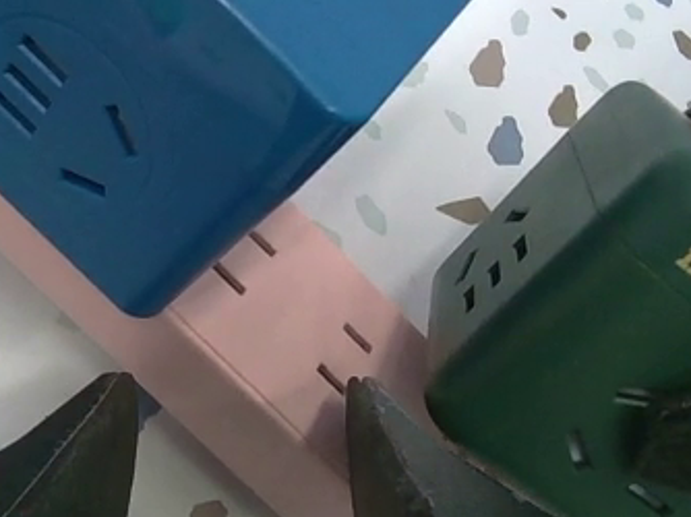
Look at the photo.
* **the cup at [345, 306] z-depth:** Cup not visible.
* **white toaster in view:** 0.
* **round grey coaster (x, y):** Round grey coaster not found.
